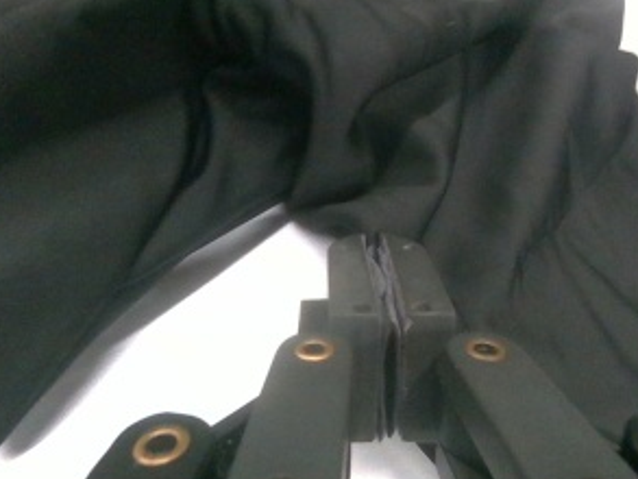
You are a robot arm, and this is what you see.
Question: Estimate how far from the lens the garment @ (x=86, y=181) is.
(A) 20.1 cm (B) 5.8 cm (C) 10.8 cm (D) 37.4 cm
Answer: (C) 10.8 cm

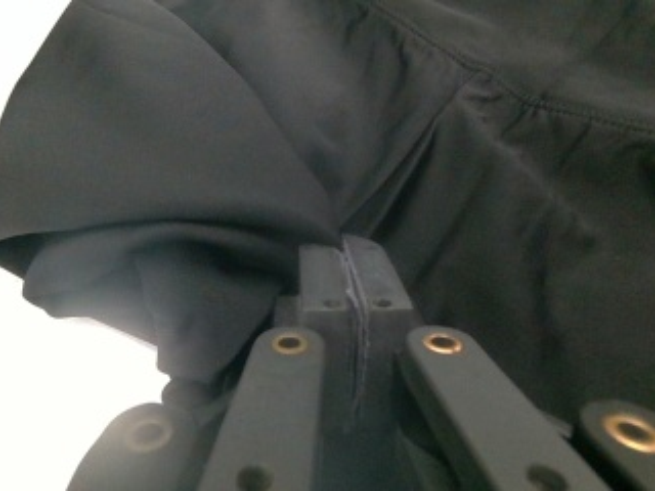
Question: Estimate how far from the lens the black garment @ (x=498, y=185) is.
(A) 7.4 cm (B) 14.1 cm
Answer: (B) 14.1 cm

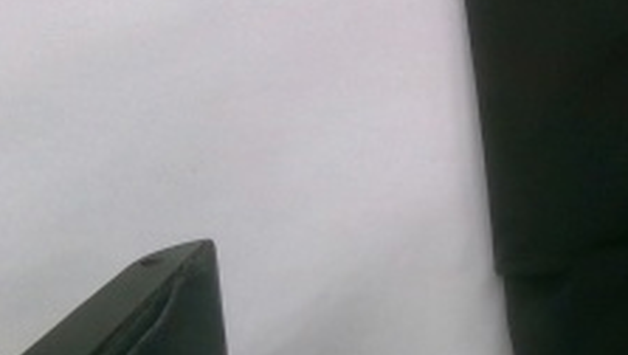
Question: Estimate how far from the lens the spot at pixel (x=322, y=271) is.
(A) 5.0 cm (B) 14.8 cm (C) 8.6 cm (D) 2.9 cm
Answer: (B) 14.8 cm

